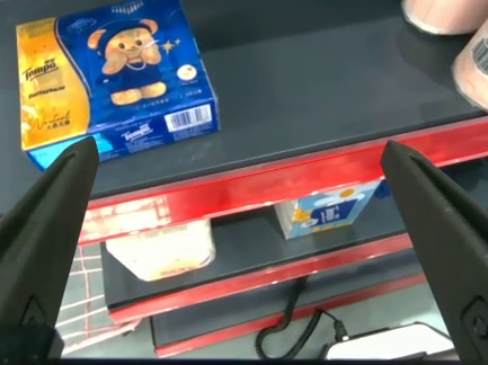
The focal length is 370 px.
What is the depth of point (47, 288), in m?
0.089
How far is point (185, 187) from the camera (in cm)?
32.1
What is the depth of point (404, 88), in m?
0.351
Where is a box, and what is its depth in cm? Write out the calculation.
Location: (116, 88)
Endpoints: (21, 101), (200, 62)
Apparent size = sqrt((200 - 21)**2 + (101 - 62)**2) = 183 px
Physical size ~ 15.3 cm
Distance = focal length * physical size / apparent size = 370 * 15.3 / 183 = 30.9 cm
